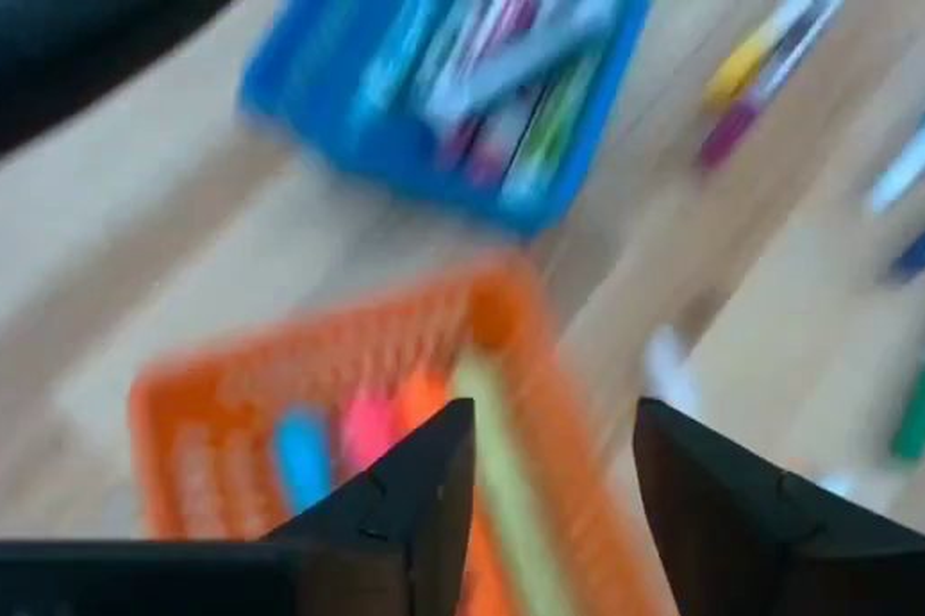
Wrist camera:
> Where is the orange basket at (218, 449) relative to my fingertips, in my own frame? Roughly is fine.
The fingertips need to go 10 centimeters left, 4 centimeters down and 5 centimeters forward.
